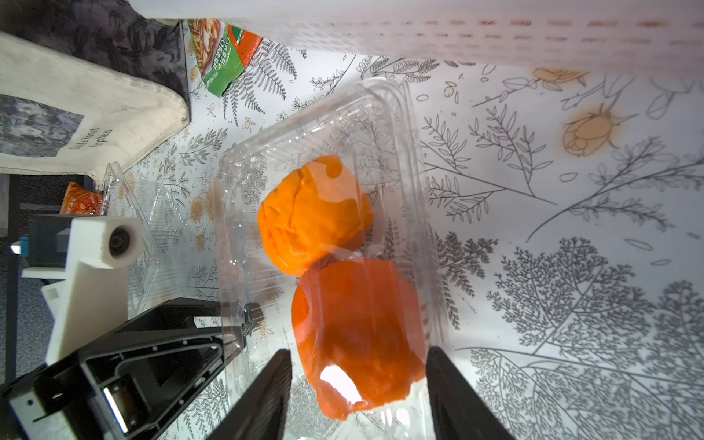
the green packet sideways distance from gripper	left: 13.9 centimetres
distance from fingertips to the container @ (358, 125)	14.9 centimetres
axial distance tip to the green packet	24.6 centimetres
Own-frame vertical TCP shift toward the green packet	up
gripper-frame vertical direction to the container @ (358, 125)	up
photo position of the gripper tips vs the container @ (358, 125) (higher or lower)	lower
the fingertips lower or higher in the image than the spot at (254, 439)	higher
